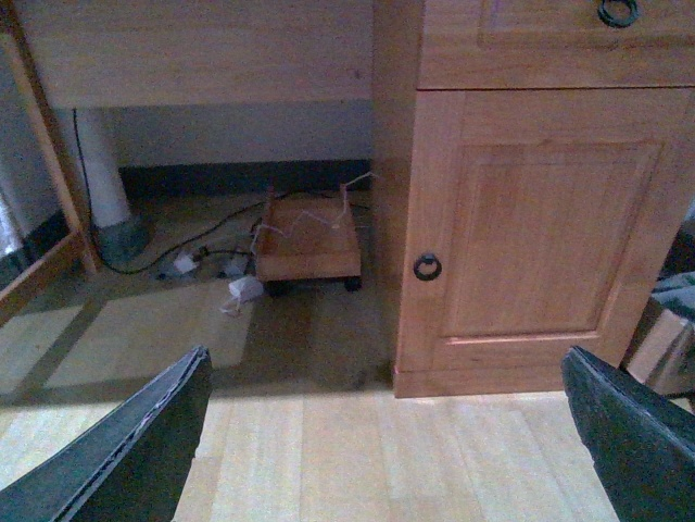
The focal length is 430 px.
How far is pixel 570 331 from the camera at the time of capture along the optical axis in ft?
2.413

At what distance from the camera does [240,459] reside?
69.4 centimetres

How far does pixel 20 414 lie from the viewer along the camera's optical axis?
0.764 meters

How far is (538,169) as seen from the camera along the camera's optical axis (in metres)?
0.595

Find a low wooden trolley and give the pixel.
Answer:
[308, 241]

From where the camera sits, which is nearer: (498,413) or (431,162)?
(431,162)

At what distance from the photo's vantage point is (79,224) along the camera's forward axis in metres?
1.104

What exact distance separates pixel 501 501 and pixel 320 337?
459 millimetres

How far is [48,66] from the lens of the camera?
2.905ft

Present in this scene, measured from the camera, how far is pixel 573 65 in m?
0.517

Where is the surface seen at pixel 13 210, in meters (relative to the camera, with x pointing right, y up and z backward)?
(-0.787, 0.131, -1.008)

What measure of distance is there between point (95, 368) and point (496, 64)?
2.909ft

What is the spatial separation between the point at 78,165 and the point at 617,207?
1.167 metres

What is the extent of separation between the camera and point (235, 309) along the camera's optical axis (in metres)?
1.022

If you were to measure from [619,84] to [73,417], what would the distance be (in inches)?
38.81

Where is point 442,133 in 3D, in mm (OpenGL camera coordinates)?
(121, 171, -554)

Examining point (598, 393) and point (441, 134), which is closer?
point (598, 393)

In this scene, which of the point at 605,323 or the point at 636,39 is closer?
the point at 636,39
